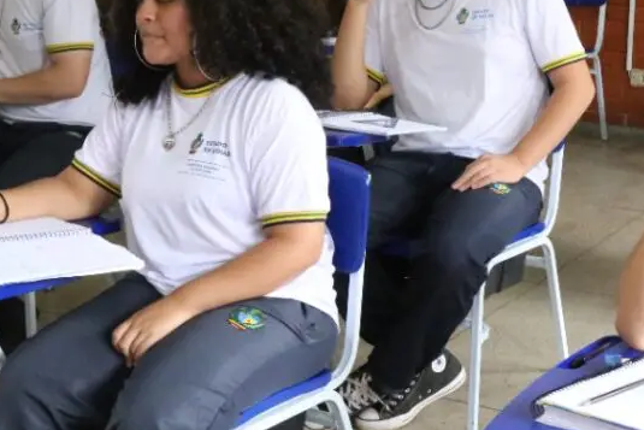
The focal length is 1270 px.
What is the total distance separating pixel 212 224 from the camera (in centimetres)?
219

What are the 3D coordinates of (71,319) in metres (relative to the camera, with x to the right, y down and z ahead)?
(-0.42, 0.18, 2.17)

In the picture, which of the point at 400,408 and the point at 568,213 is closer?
the point at 400,408

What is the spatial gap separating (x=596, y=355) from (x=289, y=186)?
2.19 ft

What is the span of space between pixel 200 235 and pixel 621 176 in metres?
3.40

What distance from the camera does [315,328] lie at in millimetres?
2139

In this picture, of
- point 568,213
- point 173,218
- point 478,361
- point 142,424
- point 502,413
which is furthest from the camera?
point 568,213

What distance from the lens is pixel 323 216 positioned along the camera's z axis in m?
2.13

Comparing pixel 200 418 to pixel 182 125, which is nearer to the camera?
pixel 200 418

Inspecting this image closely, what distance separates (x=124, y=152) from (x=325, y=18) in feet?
1.47

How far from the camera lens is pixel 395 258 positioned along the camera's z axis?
9.91 ft

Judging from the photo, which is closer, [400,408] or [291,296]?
[291,296]

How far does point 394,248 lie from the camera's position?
293cm

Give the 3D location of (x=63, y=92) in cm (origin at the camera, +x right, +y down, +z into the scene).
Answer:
(-71, -34, 359)

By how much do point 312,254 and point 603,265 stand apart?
88.0 inches

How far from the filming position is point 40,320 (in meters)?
3.90

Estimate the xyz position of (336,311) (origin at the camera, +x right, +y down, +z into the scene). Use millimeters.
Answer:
(26, 171, 2249)

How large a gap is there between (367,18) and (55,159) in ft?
2.95

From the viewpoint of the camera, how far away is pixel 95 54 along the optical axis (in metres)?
3.70

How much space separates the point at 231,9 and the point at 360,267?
1.64 feet

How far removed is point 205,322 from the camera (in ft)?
6.70

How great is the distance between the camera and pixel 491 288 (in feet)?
9.62

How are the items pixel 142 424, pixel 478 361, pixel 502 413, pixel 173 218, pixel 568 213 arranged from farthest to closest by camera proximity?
pixel 568 213, pixel 478 361, pixel 173 218, pixel 142 424, pixel 502 413
